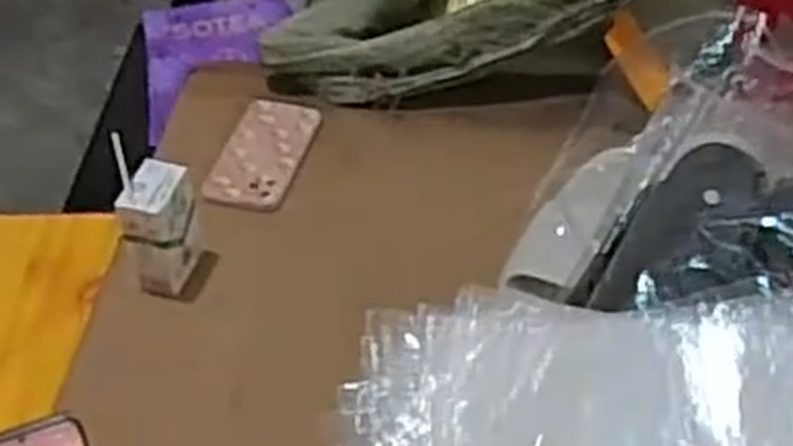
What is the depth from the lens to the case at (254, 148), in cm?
114.9
